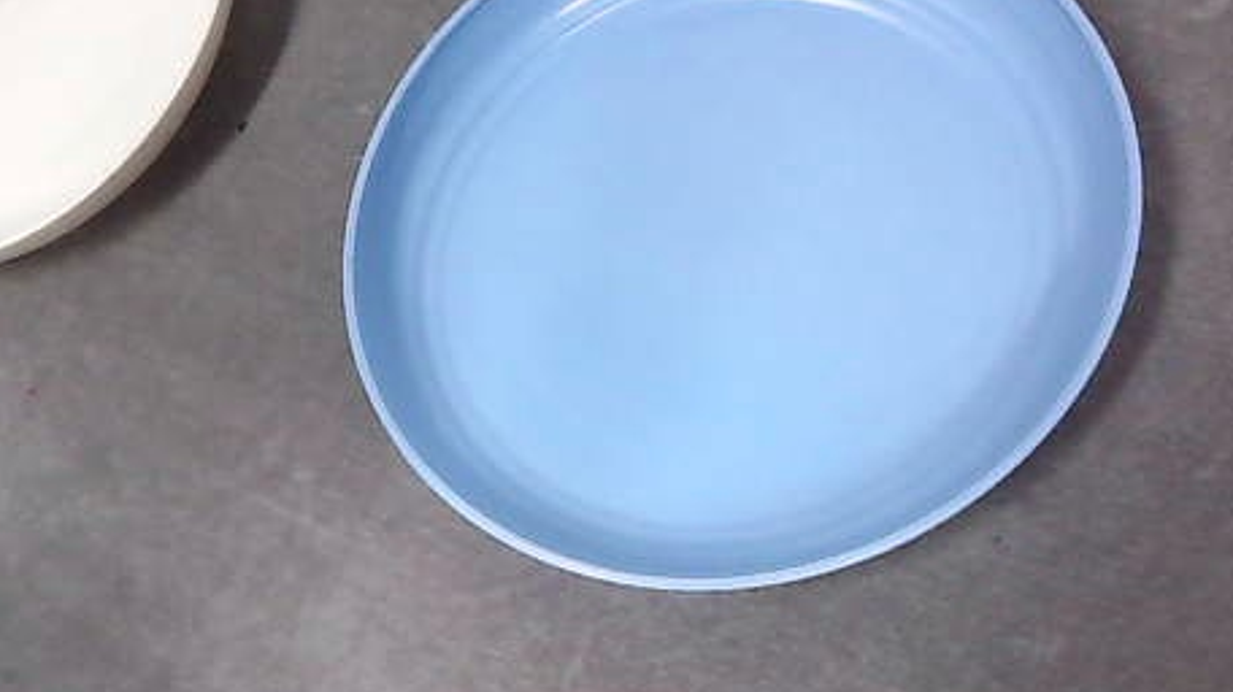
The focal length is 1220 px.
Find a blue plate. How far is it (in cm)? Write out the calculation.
Location: (744, 223)
Endpoints: (347, 236), (1137, 236)
Size in the image = 1137 - 347 = 790 px
Actual size ≈ 19.9 cm
Depth = focal length × actual size / size in the image = 1220 × 19.9 / 790 = 30.7 cm
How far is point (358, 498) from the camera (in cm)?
35.1
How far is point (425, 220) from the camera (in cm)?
35.7
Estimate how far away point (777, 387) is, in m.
0.319
